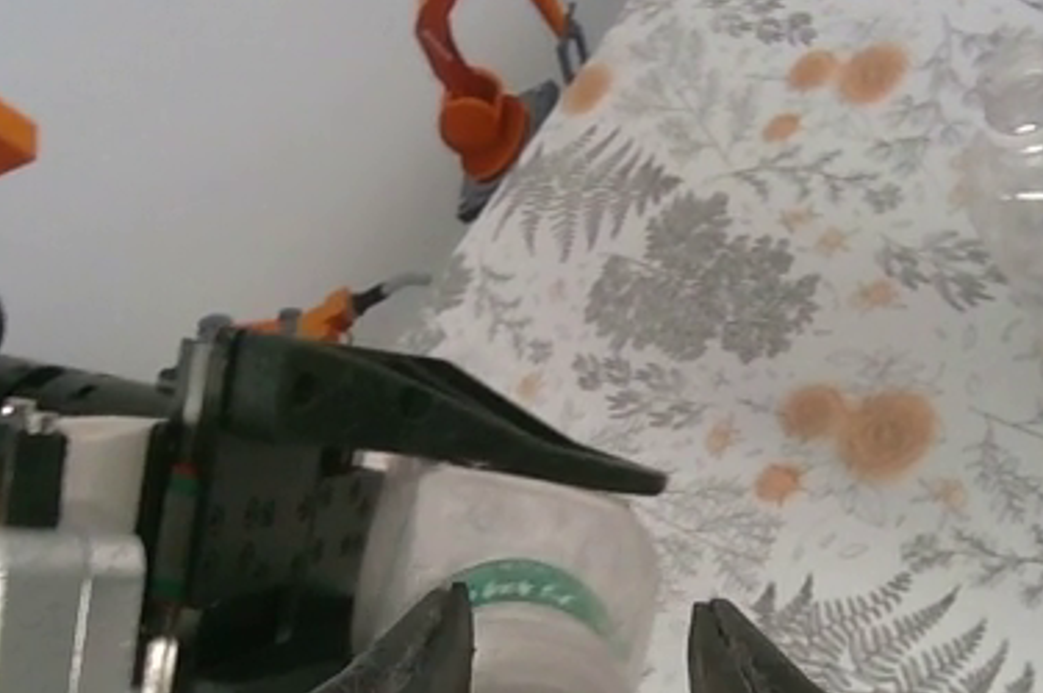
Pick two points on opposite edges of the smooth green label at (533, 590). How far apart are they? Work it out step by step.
True size ≈ 2.6 cm
Endpoints: (460, 571), (605, 609)
Size in pixels = √((605 − 460)² + (609 − 571)²) = 150 px
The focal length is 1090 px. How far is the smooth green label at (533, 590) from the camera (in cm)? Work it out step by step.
Depth = focal length × true size / size in pixels = 1090 × 2.6 / 150 = 18.9 cm
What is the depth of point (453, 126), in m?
0.790
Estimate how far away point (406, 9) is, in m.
0.730
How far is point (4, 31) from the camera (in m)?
0.594
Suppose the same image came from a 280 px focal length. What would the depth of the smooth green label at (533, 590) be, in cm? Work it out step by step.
Depth = focal length × true size / size in pixels = 280 × 2.6 / 150 = 4.9 cm
